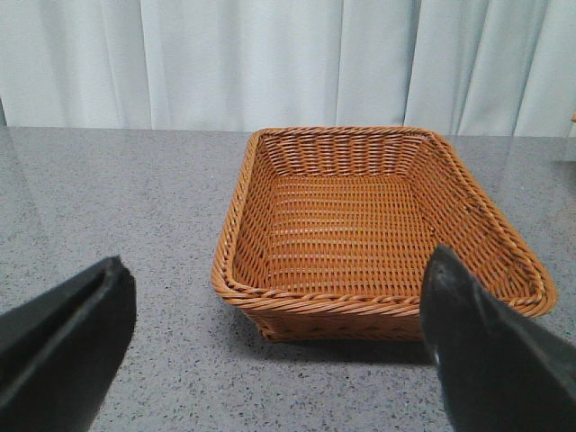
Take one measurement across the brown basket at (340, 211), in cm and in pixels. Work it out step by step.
Physical size ≈ 24.3 cm
Opposite edges: (222, 235), (515, 231)
Size in pixels = √((515 - 222)² + (235 - 231)²) = 293 px
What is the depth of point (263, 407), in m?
0.297
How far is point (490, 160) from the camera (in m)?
0.668
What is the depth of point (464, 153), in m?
0.691
